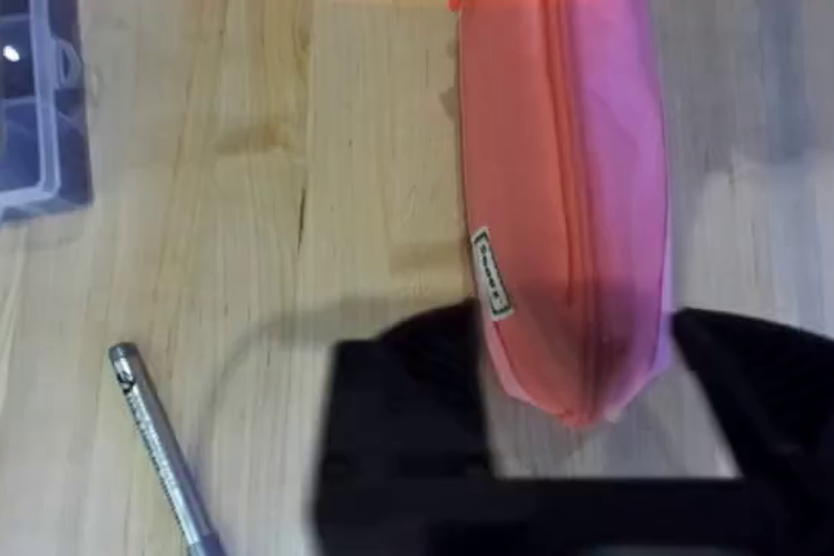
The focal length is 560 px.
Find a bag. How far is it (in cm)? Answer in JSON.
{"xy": [562, 110], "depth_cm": 18.9}
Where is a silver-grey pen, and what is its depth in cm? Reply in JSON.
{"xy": [184, 494], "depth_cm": 25.4}
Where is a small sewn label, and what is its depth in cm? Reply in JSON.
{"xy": [487, 269], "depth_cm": 22.6}
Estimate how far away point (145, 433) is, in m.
0.258
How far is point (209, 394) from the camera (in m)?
0.267
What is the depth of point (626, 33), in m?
0.210
